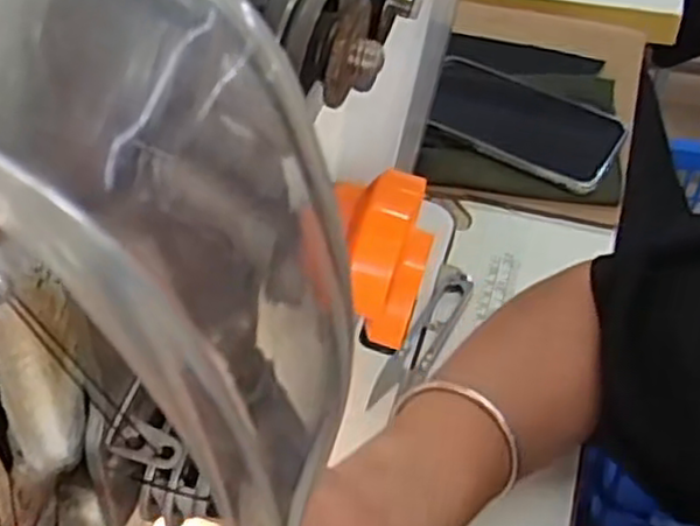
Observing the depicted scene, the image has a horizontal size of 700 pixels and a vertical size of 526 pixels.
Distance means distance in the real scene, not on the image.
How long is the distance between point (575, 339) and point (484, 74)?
32.4cm

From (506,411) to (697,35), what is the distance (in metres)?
1.147

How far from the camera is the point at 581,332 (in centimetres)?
41.2

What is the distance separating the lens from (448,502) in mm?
354

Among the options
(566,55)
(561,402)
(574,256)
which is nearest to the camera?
(561,402)

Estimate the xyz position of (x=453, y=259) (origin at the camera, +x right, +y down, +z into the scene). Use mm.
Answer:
(74, -2, 595)

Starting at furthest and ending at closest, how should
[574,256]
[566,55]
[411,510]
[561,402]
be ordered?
[566,55]
[574,256]
[561,402]
[411,510]

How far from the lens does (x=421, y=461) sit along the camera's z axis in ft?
1.192

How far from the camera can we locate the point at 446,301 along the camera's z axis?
0.566 metres

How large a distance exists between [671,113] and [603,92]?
1283mm

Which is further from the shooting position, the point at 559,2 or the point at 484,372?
the point at 559,2

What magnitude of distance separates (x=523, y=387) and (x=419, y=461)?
0.214 feet

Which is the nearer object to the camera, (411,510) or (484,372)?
(411,510)

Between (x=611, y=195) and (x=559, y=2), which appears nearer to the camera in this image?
(x=611, y=195)

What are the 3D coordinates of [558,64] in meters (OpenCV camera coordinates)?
(0.174, -0.165, 0.692)

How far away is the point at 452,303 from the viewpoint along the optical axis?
1.853 ft

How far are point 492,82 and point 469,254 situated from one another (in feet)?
0.523

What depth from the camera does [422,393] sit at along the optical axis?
15.48 inches

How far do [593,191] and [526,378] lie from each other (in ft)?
0.826

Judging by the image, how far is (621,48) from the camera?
2.355 feet

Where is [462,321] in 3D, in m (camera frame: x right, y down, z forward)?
(0.075, 0.039, 0.553)

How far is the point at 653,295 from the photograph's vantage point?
416mm

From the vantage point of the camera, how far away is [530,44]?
739 millimetres
